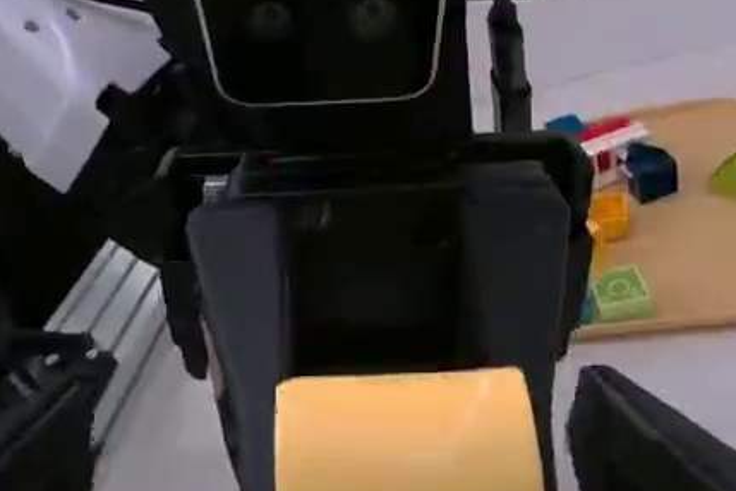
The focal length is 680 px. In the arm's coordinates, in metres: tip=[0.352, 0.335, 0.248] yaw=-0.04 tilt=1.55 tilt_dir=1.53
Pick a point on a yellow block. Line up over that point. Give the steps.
Yellow block: pixel (409, 469)
Where the gripper would land: (334, 407)
Gap right in the image ≈ 0.010 m
Gap up in the image ≈ -0.014 m
Image right, in the arm's axes = (cos(yaw), sin(yaw)) = (cos(-0.04), sin(-0.04)) = (0.999, -0.040)
Image up, in the arm's axes = (-sin(yaw), cos(yaw)) = (0.040, 0.999)
Move = gap right × image right + gap up × image up = 0.010 × (0.999, -0.040) + (-0.014) × (0.040, 0.999) = (0.009, -0.014) m
Target = tip + move = (0.352, 0.335) + (0.009, -0.014) = (0.361, 0.321) m
Length of the move = √(0.009² + (-0.014)²) = 0.017 m
Lined up already (within 0.02 m)? 0.017 < 0.02, so yes
